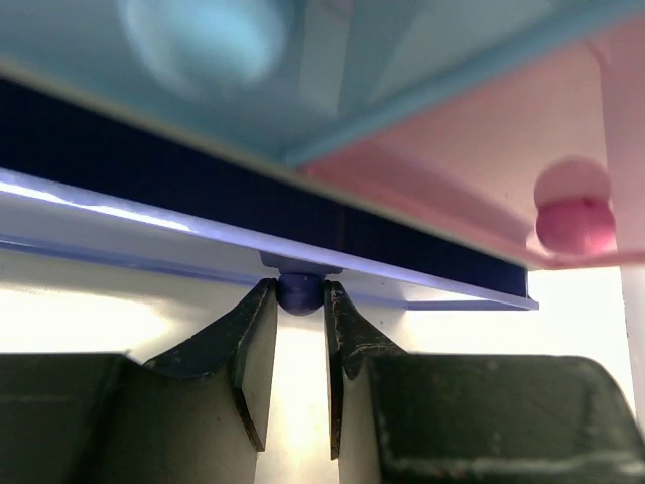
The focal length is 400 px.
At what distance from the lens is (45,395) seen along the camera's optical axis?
0.04 m

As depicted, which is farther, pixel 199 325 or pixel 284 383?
pixel 284 383

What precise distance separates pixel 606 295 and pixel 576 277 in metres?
0.11

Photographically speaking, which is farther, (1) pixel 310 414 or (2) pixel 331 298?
(1) pixel 310 414

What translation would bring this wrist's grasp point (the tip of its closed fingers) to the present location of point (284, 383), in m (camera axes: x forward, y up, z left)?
(0.034, -0.047, 0.009)

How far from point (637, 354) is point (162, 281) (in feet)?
2.22

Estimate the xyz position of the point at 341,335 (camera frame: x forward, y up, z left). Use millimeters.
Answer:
(99, -22, -7)

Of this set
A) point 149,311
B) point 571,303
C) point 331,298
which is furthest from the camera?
point 571,303

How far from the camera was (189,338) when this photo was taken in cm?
8.9

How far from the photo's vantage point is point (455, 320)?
0.28m

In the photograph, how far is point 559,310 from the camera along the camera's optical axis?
411 mm

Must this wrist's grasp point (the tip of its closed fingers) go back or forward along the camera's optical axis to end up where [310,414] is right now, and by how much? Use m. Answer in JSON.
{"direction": "forward", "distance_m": 0.041}

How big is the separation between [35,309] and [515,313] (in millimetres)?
346

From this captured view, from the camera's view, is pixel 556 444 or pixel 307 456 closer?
pixel 556 444

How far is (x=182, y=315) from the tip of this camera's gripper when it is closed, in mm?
49

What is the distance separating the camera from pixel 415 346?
8.4cm

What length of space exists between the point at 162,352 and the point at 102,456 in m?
0.04

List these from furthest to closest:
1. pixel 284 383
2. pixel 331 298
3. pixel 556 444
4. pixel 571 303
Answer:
1. pixel 571 303
2. pixel 284 383
3. pixel 331 298
4. pixel 556 444

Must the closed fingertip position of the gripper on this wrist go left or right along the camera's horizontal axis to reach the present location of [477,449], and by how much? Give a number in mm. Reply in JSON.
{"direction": "right", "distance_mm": 21}

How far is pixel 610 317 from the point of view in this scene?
52.1 cm

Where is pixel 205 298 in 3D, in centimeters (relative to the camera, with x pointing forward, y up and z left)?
(16.5, -2.2, 4.6)

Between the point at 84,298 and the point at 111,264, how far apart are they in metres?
0.01

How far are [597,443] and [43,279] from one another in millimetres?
149

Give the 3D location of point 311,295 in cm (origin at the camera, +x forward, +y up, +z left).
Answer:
(13.8, -1.7, 0.1)

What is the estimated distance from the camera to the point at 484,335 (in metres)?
0.30

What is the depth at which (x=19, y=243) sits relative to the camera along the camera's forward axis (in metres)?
0.12

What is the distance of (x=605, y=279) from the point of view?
1.744 feet
